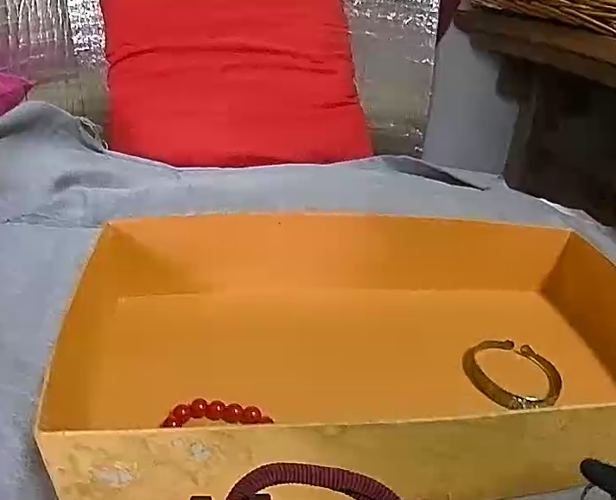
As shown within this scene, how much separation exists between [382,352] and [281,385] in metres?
0.073

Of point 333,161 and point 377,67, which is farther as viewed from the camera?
point 377,67

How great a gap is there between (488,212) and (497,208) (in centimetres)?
2.9

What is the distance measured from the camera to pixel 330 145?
2.611 ft

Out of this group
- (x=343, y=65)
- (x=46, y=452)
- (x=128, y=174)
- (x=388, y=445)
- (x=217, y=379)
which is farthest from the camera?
(x=343, y=65)

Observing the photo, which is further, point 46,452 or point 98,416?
point 98,416

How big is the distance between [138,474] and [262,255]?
20.8 centimetres

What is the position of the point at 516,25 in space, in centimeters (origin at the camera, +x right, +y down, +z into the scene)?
(36.0, -39.6, 80.2)

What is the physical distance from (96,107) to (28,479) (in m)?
0.837

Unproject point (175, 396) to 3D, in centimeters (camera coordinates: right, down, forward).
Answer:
(-7.3, 8.0, 27.7)

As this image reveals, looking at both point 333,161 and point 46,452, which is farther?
point 333,161

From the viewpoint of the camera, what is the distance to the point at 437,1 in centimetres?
92.6

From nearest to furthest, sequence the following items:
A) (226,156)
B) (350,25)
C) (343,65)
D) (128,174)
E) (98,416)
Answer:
(98,416) → (128,174) → (226,156) → (343,65) → (350,25)

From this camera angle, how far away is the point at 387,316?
1.205ft

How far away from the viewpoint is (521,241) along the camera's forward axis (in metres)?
0.400

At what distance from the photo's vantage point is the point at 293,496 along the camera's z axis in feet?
0.663

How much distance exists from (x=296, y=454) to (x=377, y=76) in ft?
3.010

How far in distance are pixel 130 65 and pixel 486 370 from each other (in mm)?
708

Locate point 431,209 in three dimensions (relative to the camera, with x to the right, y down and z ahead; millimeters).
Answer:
(138, -49, 586)

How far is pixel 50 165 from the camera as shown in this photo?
521 mm

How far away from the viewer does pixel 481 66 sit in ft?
3.441

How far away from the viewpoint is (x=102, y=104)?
91.2cm

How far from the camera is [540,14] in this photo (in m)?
0.668
